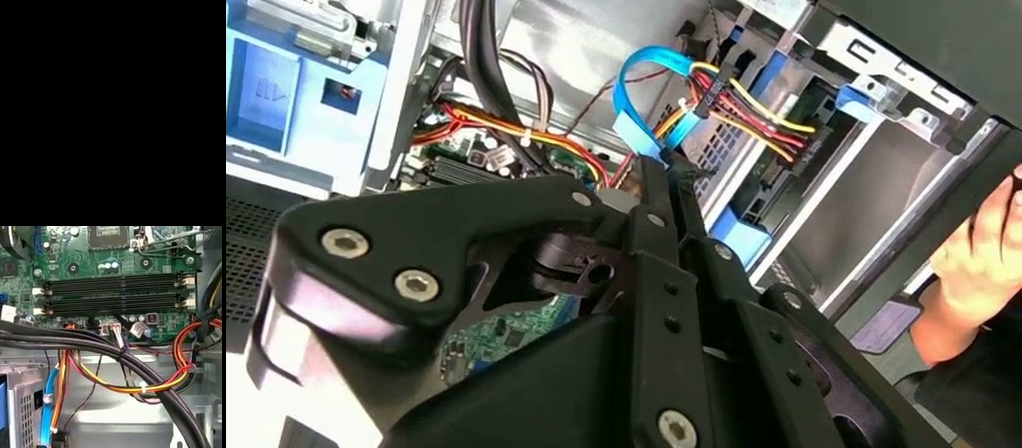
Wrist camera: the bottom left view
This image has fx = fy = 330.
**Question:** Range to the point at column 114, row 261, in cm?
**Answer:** About 35.0 cm

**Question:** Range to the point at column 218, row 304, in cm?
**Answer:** About 32.6 cm

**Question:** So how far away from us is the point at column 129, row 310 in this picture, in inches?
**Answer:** About 13.4 in

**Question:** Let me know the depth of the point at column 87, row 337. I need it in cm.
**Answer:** About 29.0 cm

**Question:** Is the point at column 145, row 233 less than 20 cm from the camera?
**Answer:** No

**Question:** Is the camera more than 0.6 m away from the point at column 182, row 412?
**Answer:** No

